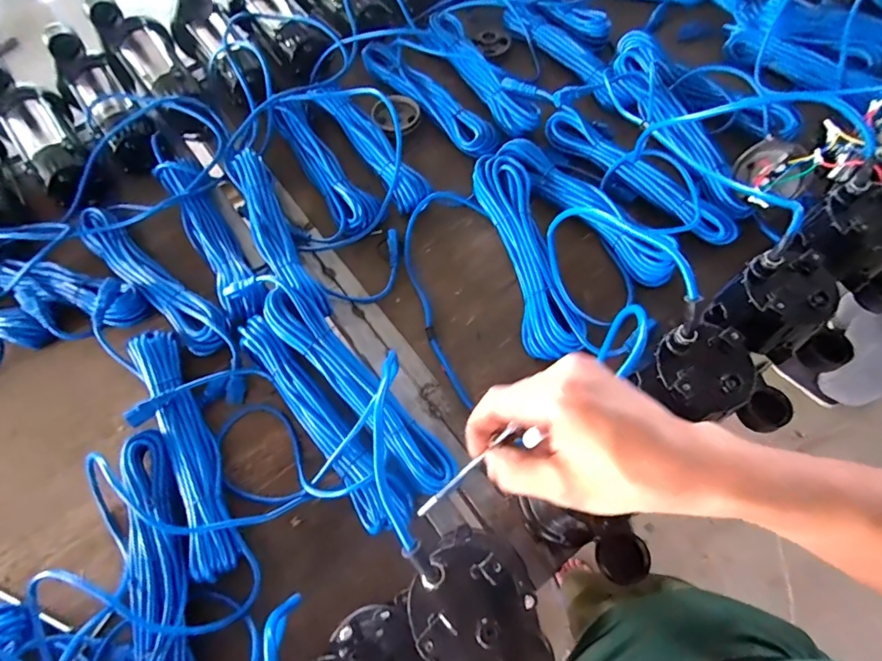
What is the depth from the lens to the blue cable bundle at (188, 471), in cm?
62.3
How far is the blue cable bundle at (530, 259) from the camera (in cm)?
74.0
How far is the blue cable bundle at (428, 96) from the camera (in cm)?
89.5
